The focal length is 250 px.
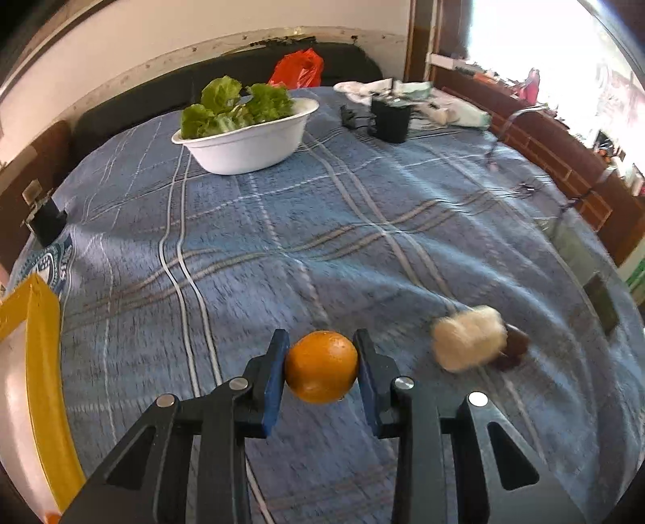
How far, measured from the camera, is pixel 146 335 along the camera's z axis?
0.426ft

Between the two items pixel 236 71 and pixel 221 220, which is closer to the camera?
pixel 221 220

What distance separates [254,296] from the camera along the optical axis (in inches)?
5.47

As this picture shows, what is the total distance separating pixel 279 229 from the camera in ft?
0.593

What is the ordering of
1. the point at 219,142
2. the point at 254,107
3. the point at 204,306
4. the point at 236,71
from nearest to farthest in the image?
the point at 204,306, the point at 219,142, the point at 254,107, the point at 236,71

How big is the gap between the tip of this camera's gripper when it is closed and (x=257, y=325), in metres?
0.038

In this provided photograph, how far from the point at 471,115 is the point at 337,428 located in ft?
1.601

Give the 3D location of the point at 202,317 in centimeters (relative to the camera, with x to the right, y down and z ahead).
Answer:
(-7.4, 2.9, 14.0)

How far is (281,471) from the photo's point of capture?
0.299 ft

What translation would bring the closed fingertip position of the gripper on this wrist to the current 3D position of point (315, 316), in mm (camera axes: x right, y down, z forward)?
(-3, -9, 8)

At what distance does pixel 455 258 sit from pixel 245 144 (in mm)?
193

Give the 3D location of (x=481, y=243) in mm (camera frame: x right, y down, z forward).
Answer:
(131, -23, 173)

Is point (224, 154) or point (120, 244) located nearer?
point (120, 244)

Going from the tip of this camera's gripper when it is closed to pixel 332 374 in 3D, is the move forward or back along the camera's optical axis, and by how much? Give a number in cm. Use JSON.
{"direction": "back", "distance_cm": 3.9}

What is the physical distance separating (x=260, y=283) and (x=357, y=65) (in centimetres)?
147.4

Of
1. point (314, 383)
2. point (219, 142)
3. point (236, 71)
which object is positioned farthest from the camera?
point (236, 71)

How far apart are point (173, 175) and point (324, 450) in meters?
0.300

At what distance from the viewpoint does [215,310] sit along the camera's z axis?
0.466ft

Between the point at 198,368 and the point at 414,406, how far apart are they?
0.375 feet

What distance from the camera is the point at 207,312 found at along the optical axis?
0.142 m

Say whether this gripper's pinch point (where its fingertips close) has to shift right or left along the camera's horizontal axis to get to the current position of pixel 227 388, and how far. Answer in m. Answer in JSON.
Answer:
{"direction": "left", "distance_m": 0.033}

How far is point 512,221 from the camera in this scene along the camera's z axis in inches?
7.50

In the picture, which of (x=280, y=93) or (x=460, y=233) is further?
(x=280, y=93)

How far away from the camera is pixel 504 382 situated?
11.2 cm

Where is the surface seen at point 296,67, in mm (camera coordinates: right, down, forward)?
(-97, -778, 704)

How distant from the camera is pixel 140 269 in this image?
0.489 feet

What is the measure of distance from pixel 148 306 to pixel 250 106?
0.215 metres
